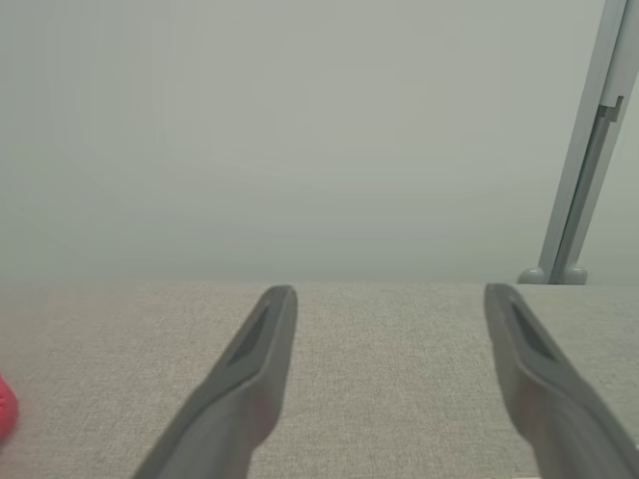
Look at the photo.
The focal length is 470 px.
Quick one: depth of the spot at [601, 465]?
56 mm
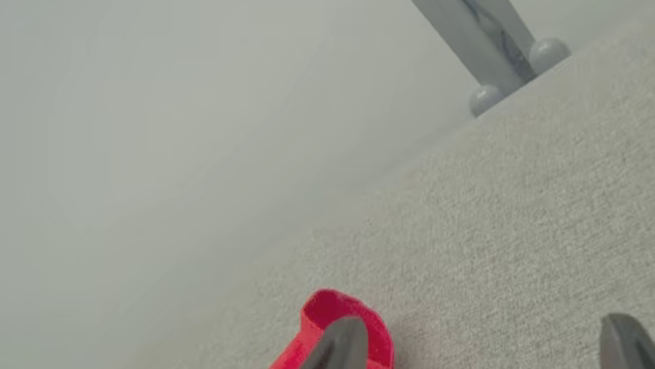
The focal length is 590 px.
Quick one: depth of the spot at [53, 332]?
926 mm
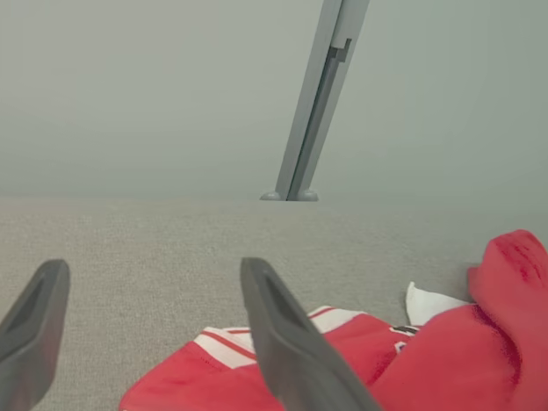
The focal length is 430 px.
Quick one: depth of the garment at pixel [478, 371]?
234 mm
